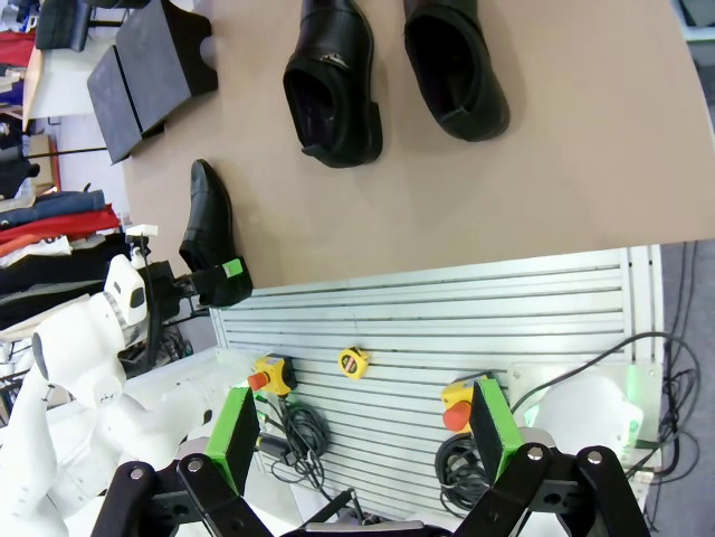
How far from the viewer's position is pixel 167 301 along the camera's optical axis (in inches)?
21.59

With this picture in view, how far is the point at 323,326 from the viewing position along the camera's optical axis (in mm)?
830

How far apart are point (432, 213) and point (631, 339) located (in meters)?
0.33

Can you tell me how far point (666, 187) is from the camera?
306mm

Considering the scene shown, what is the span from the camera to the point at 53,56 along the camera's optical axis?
211.0cm

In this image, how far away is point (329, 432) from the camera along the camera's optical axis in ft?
2.98

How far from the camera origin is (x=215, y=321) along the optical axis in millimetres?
1090

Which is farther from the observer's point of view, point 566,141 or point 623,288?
point 623,288

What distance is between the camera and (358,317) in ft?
2.51

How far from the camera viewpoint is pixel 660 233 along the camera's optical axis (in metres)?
0.32

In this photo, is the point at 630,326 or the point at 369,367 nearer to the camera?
the point at 630,326

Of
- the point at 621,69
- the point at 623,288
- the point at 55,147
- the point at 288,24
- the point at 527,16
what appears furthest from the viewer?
the point at 55,147

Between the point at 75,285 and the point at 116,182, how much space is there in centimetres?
194.3

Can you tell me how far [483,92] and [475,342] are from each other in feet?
1.36

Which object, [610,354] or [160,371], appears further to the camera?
[160,371]

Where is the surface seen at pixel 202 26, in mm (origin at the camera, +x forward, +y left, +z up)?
(617, 286, 463)

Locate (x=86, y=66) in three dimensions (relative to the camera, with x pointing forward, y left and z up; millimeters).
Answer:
(2351, 2098, 1622)

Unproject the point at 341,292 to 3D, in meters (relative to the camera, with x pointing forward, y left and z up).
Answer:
(0.778, 0.030, -0.032)

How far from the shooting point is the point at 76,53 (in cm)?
224.7

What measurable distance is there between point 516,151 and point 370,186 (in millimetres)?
196

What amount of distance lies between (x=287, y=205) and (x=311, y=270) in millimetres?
107

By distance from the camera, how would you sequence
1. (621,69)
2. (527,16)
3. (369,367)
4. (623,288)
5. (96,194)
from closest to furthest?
1. (621,69)
2. (527,16)
3. (623,288)
4. (369,367)
5. (96,194)

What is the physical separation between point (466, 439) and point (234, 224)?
0.56m
